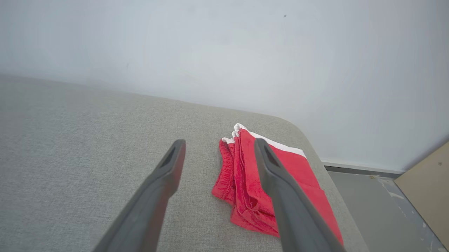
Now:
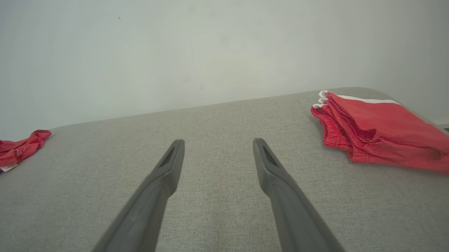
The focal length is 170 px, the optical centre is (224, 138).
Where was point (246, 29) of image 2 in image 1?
[191, 16]
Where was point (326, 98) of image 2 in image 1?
[237, 134]
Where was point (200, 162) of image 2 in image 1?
[48, 185]
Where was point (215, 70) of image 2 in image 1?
[146, 50]
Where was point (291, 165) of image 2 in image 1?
[165, 212]
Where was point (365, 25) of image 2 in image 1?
[310, 60]
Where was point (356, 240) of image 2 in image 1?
out of view
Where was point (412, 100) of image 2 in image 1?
[329, 140]
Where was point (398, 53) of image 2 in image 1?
[329, 96]
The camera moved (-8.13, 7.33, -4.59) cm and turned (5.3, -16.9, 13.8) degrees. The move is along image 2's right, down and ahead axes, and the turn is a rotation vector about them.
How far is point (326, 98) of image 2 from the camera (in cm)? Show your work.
Match in image 1: (237, 134)
Lens distortion: small
Corrected for the turn = (237, 134) rotated by (-5.3, 16.9, -13.8) degrees = (290, 140)
Parallax in y = 140 - 98 = 42 px
Pixels from centre = 140 - 138 = 2 px
Depth = (focal length * move down - pixels from centre * move ahead) / parallax = (170 * 7.33 - 2 * (-4.59)) / 42 = (1246.1 - (-9.18)) / 42 = 1255.28 / 42 = 29.9 cm
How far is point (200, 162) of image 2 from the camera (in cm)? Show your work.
Match in image 1: (48, 185)
Lens distortion: too large to triangulate
Depth ~ 27.0 cm
